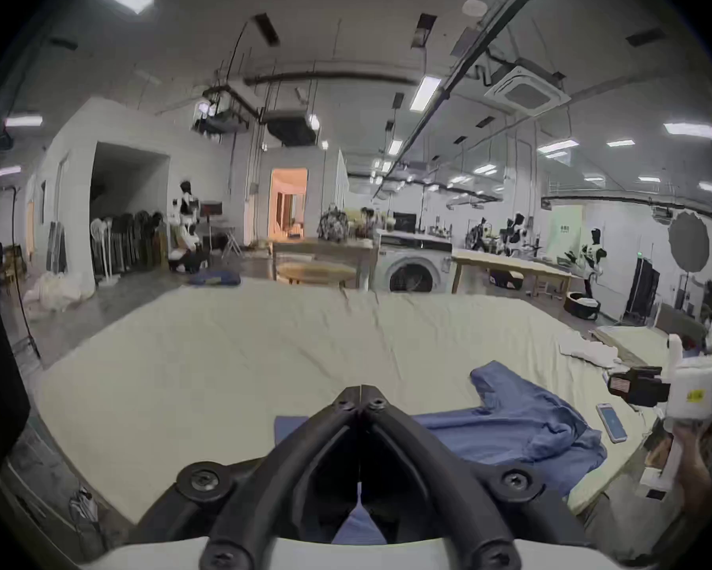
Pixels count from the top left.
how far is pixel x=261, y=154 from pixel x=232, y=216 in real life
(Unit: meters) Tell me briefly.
The estimated distance from pixel x=261, y=154 to pixel x=232, y=216 is 2.10 m.
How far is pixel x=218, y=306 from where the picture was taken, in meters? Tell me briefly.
Along the camera's viewing axis, pixel x=218, y=306 is 0.76 m out.
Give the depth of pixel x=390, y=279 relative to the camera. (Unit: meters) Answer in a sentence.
Seen from the camera, pixel x=390, y=279 lies at a depth of 1.74 m.
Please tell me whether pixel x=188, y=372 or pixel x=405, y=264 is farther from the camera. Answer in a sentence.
Between pixel x=188, y=372 and pixel x=405, y=264, the object deeper in the scene is pixel x=405, y=264.
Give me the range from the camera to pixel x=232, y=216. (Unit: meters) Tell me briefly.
The picture puts pixel x=232, y=216 at a depth of 5.46 m.
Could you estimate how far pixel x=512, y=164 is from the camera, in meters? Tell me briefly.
Pixel x=512, y=164 sits 5.24 m from the camera.
